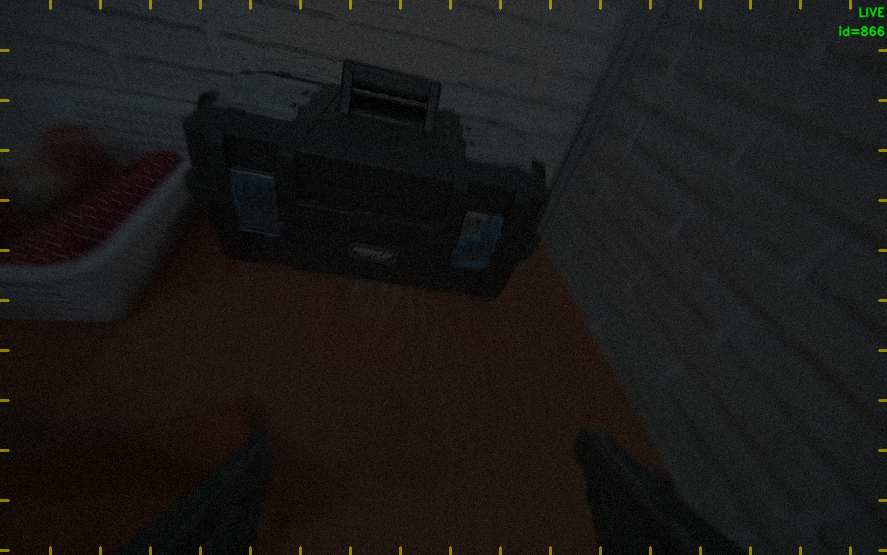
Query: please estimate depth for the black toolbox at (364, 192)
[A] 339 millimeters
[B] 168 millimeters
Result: [A] 339 millimeters
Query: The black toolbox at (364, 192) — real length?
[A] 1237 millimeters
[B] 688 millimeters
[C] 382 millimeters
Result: [C] 382 millimeters
